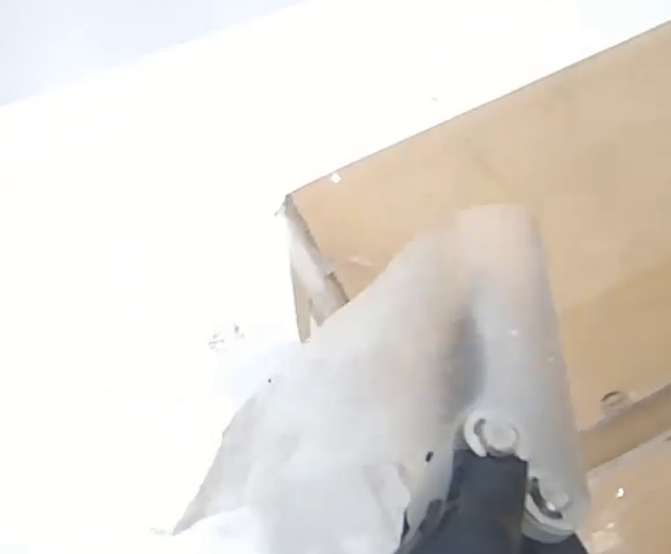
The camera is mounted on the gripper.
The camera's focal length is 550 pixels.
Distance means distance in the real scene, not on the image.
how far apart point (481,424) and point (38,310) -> about 0.350 m
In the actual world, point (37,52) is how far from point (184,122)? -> about 1.150 m
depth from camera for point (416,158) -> about 0.224 m
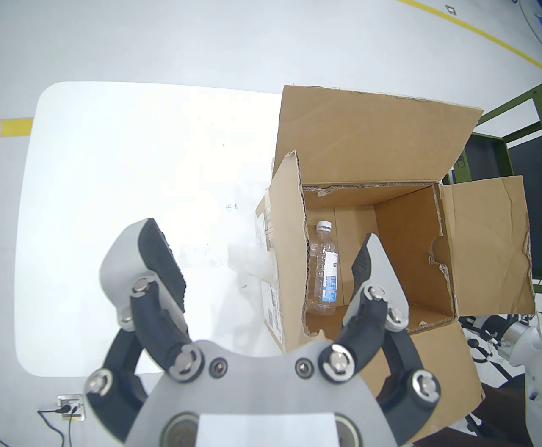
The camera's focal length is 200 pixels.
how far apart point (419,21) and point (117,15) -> about 2.361 m
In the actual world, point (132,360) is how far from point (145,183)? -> about 0.396 m
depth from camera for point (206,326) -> about 0.389 m
